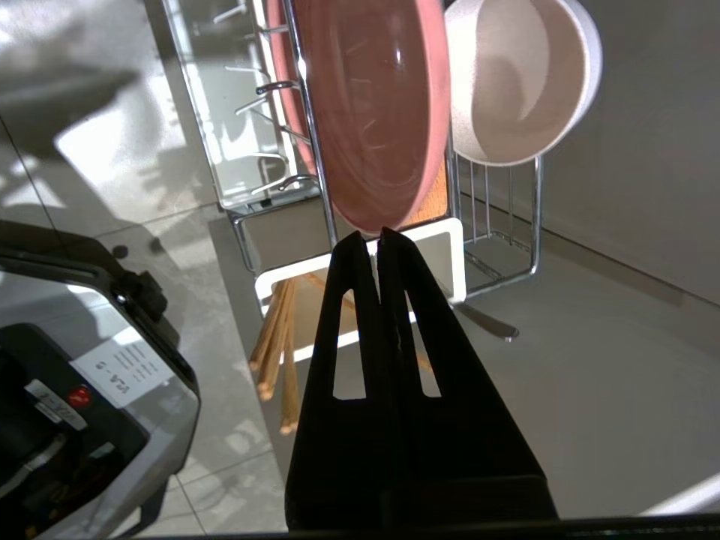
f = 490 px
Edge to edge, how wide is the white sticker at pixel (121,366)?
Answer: 0.095 m.
